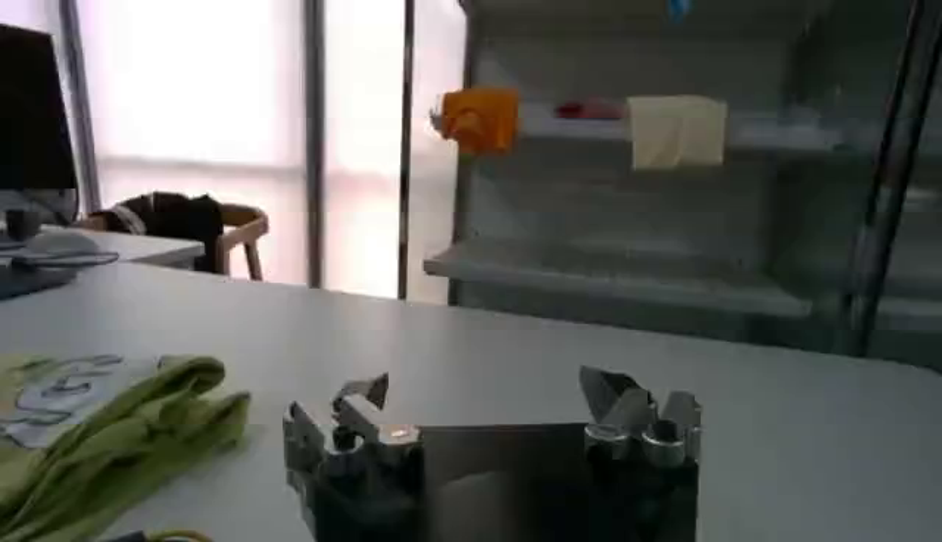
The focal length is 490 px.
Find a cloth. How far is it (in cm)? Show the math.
Location: (674, 122)
Edge pixels: (630, 132), (724, 132)
Apparent size = 724 - 630 = 94 px
Actual size ≈ 19.5 cm
Distance = focal length * actual size / apparent size = 490 * 19.5 / 94 = 101.6 cm
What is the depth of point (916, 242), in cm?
101.2
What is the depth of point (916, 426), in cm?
42.5
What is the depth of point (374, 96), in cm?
183.5
